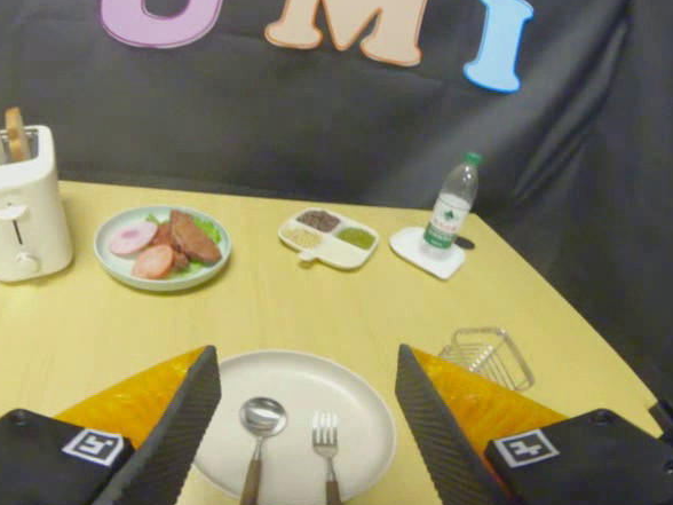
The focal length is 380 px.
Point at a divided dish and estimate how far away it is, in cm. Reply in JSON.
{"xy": [329, 238], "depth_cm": 64.9}
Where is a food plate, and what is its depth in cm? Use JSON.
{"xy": [163, 247], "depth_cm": 46.0}
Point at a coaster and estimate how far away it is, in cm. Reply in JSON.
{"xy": [426, 253], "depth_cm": 68.6}
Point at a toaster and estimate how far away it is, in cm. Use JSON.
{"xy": [16, 212], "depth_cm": 32.5}
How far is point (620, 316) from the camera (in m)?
0.859
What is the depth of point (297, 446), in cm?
27.6
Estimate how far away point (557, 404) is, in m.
0.348
